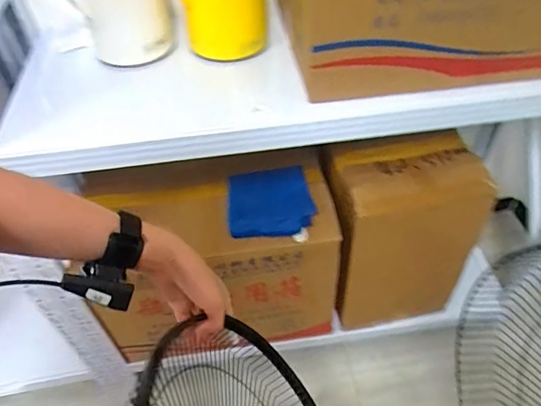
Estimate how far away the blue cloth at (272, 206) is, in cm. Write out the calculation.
Endpoints: (227, 207), (317, 207)
Actual span ≈ 20.2 cm
Span in the image = 317 - 227 = 90 px
Focal length ≈ 460 px
Depth = focal length * actual span / span in the image = 460 * 20.2 / 90 = 103.2 cm
